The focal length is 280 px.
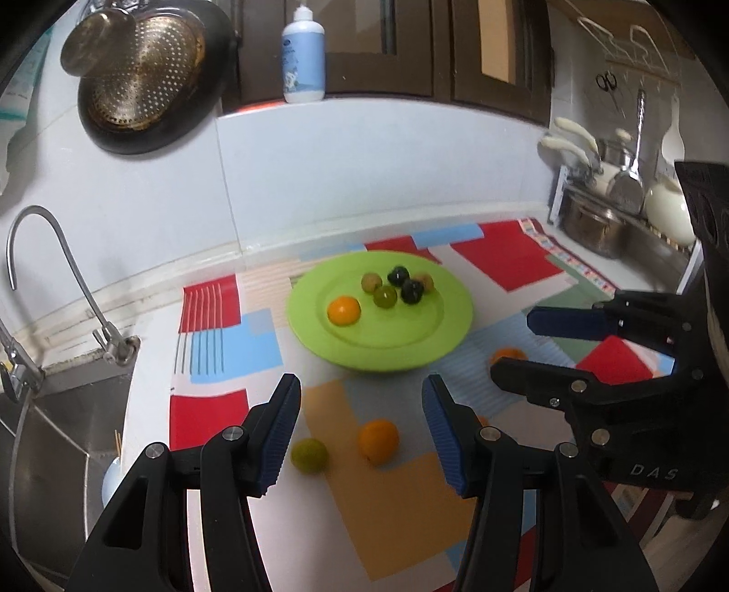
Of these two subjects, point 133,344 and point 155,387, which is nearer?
point 155,387

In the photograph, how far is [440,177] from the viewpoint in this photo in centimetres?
44.2

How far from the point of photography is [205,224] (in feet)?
1.128

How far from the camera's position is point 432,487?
18.0 centimetres

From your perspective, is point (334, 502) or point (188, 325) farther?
point (188, 325)

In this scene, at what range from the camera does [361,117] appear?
0.334 m

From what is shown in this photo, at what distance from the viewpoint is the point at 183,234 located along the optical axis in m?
0.338

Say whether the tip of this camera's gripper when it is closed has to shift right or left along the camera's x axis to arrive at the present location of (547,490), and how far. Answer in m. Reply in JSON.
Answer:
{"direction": "right", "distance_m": 0.053}

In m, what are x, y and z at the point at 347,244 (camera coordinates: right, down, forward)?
(-0.022, -0.103, 0.438)

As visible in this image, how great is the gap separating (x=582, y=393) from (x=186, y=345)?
358 millimetres

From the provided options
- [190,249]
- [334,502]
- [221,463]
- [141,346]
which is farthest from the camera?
[190,249]

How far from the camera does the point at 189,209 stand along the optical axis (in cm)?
32.1

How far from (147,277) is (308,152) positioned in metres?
0.311

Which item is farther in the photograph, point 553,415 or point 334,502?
point 553,415

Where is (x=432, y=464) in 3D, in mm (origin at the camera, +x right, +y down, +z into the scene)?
(57, 125, 195)

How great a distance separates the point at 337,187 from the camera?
392 millimetres

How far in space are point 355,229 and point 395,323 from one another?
0.623 ft

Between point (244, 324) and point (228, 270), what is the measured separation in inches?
4.30

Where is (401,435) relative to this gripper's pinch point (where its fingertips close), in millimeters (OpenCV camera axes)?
(34, 72, 88)

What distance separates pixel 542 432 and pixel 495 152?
0.496 m

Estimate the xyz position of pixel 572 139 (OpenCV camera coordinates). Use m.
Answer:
(0.531, -0.427, 0.452)

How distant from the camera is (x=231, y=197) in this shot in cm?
33.9

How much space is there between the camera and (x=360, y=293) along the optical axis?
1.192 feet

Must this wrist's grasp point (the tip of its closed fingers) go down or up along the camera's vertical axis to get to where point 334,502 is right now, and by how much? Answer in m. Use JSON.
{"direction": "down", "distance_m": 0.111}

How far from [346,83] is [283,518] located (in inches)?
21.82

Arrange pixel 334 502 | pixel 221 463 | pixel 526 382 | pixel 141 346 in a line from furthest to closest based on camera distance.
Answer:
pixel 141 346 → pixel 334 502 → pixel 526 382 → pixel 221 463

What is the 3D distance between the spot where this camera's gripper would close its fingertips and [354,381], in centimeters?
13.8
